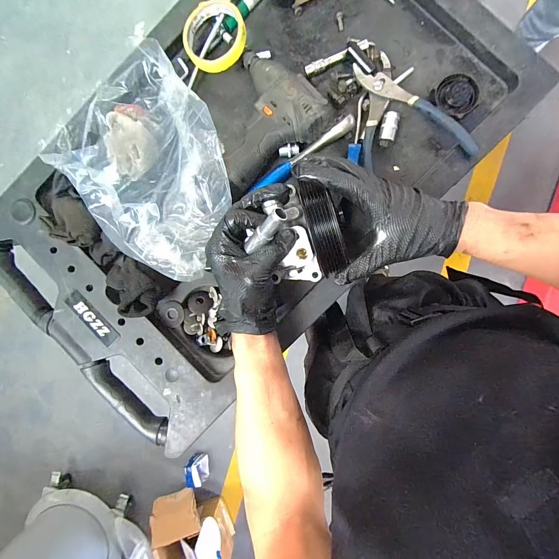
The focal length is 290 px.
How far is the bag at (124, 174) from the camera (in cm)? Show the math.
Endpoints: (67, 123), (197, 279)
Actual size ≈ 26.0 cm
Size in pixels = √((197 - 67)² + (279 - 123)²) = 203 px
Depth = focal length · actual size / size in pixels = 290 · 26.0 / 203 = 37.1 cm
